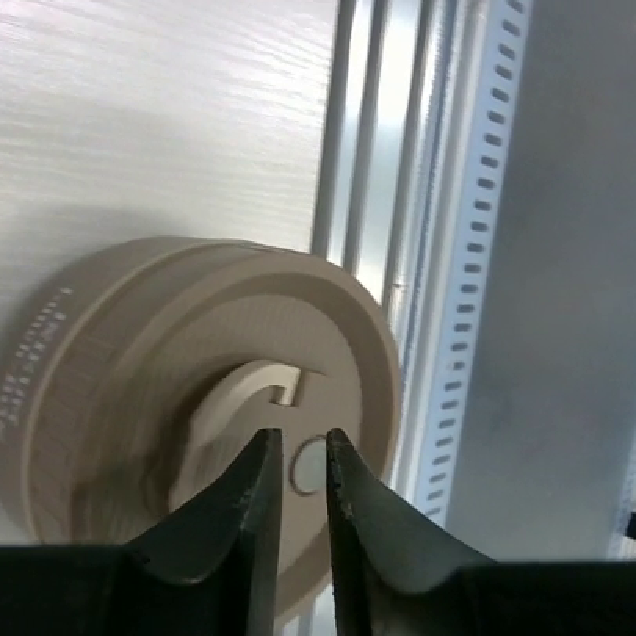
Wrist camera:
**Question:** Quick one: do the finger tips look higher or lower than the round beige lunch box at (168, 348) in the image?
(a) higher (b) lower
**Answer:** (b) lower

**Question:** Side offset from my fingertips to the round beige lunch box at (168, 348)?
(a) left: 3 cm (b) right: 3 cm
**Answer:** (a) left: 3 cm

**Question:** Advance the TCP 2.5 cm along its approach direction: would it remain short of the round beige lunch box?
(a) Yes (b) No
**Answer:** (b) No

